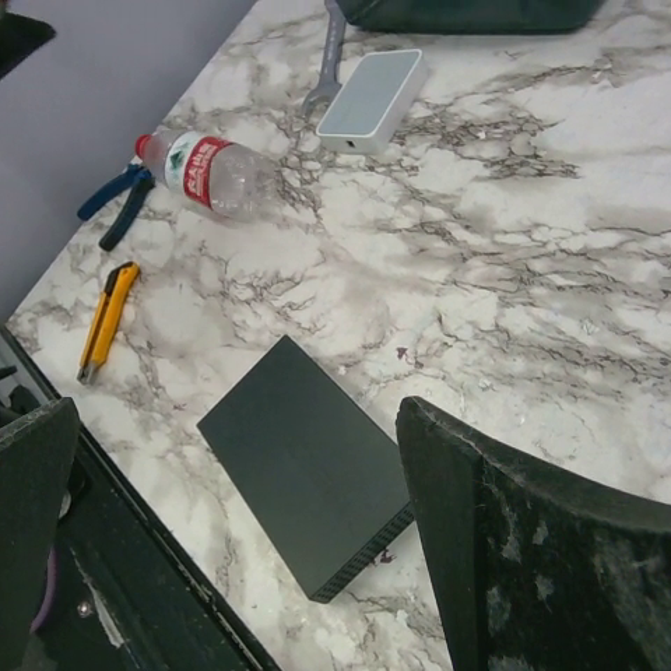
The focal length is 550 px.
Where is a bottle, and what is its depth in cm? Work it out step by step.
Pixel: (228, 178)
Endpoints: (193, 200), (220, 140)
Apparent span = √((220 - 193)² + (200 - 140)²) = 66 px
True span ≈ 6.4 cm
Depth = focal length · true span / apparent span = 550 · 6.4 / 66 = 53.3 cm
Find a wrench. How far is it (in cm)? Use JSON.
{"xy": [327, 87], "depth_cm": 57.1}
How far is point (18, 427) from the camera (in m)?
0.122
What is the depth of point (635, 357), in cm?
30.2
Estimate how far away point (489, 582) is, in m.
0.090
